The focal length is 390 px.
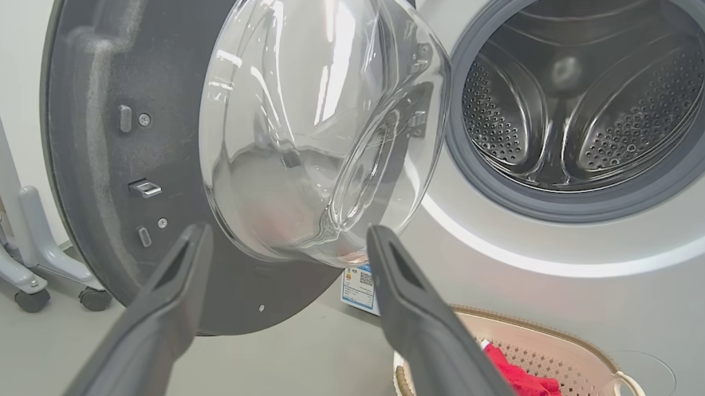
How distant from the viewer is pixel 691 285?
0.536 meters

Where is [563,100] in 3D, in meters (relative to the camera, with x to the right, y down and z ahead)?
(0.417, -0.192, 0.832)

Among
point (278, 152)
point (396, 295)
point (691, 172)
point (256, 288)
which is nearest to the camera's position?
point (396, 295)

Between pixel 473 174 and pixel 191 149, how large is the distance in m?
0.455

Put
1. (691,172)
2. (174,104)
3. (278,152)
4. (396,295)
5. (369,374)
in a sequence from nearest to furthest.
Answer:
(396,295) → (174,104) → (278,152) → (691,172) → (369,374)

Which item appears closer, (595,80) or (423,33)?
(423,33)

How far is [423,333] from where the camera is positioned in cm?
7.3

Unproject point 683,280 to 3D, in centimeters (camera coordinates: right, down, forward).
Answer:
(41.7, 10.6, 53.6)

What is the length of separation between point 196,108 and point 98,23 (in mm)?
76

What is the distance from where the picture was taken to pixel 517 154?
912mm

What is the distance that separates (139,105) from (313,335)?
0.609m

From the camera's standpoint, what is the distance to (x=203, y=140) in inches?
10.36

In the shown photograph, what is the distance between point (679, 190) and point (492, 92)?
0.436 m

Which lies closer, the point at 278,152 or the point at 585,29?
the point at 278,152

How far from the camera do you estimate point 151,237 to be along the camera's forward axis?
24.3 centimetres

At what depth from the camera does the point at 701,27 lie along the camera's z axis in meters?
0.449

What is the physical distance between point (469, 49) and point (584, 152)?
45.2 cm

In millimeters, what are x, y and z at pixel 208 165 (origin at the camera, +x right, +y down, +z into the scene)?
(-105, -23, 272)

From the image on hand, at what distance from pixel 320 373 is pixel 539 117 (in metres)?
0.675

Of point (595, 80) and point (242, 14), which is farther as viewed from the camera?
point (595, 80)

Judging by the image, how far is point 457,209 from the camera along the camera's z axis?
2.085 feet

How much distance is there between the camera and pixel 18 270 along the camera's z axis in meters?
0.733

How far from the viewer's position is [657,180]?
523 mm
